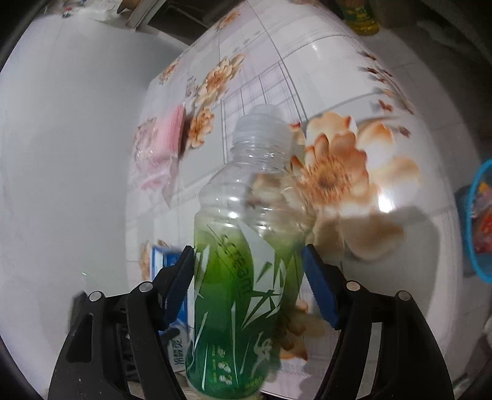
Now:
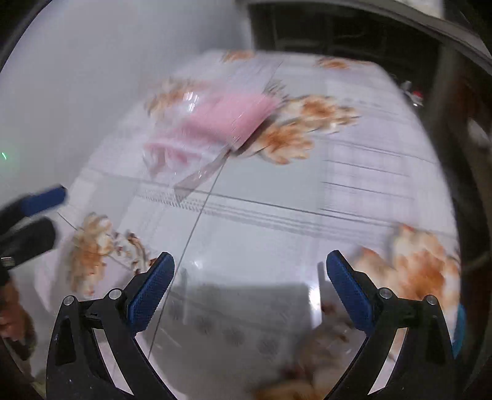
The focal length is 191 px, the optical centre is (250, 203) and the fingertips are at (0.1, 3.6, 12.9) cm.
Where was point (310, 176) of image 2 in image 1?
[216, 140]
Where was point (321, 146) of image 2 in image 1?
[219, 111]
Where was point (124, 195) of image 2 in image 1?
[149, 222]
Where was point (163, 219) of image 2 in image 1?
[167, 222]
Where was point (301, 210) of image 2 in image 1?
[216, 169]
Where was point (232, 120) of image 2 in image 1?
[164, 141]
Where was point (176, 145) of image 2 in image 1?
[150, 177]
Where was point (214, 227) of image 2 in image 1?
[185, 210]
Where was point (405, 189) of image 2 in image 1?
[284, 92]
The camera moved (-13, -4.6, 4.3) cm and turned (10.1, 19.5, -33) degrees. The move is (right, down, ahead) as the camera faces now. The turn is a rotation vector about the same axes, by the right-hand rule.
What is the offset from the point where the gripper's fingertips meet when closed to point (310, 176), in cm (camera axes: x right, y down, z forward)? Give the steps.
Match in image 1: (216, 140)
Lens distortion: small
With the camera's turn undone = (216, 140) rotated by (-10.1, -19.5, 33) degrees = (183, 143)
Shift in x = 183 - 310 = -127 px
Pixels from centre = 183 - 250 = -67 px
Depth = (focal length * move right - pixels from centre * move ahead) / shift = (191 * (-13) - (-67) * 4.3) / (-127) = (-2483 - (-288.1)) / (-127) = -2194.9 / (-127) = 17.3 cm
Right of the camera ~ 5.6 cm
Down from the camera ~ -2.5 cm
From the fingertips = (right, down, depth) - fingertips = (5.6, -2.5, 17.3) - (0.1, 3.6, 12.9) = (5.5, -6.1, 4.4) cm
Would closing now pinch that exact spot? no
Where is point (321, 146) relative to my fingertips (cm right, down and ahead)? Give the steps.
Match in image 1: (219, 111)
Lens distortion: small
With the camera's turn undone = (219, 111) rotated by (-10.1, -19.5, 33) degrees = (203, 124)
Shift in x = 203 - 321 = -118 px
Pixels from centre = 203 - 250 = -47 px
Depth = (focal length * move right - pixels from centre * move ahead) / shift = (191 * (-13) - (-47) * 4.3) / (-118) = (-2483 - (-202.1)) / (-118) = -2280.9 / (-118) = 19.3 cm
Right of the camera ~ 7.8 cm
Down from the camera ~ -6.3 cm
From the fingertips = (right, down, depth) - fingertips = (7.8, -6.3, 19.3) - (0.1, 3.6, 12.9) = (7.7, -9.9, 6.4) cm
Would closing now pinch that exact spot? no
